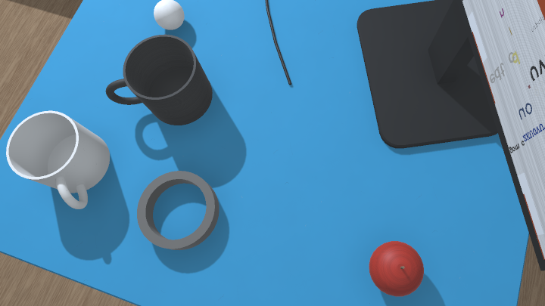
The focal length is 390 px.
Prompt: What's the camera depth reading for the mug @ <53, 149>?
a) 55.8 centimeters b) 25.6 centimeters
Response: a

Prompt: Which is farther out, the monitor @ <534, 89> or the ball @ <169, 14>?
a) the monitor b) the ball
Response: b

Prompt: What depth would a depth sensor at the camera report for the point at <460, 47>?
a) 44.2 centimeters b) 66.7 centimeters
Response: a

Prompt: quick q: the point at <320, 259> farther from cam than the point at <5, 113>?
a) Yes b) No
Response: b

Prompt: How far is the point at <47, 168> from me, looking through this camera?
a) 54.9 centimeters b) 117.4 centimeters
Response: a

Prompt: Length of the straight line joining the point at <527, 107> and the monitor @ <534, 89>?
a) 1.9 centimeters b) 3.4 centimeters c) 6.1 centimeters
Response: a

